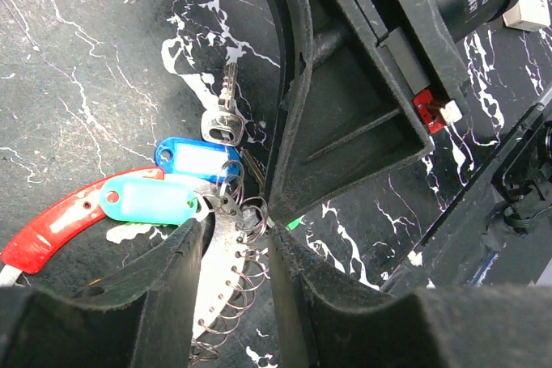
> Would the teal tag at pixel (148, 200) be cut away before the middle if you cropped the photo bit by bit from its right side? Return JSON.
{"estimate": "no"}
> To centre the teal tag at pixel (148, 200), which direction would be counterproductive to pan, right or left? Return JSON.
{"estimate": "right"}
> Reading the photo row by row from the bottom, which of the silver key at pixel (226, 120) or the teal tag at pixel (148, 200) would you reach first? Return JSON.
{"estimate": "the teal tag"}
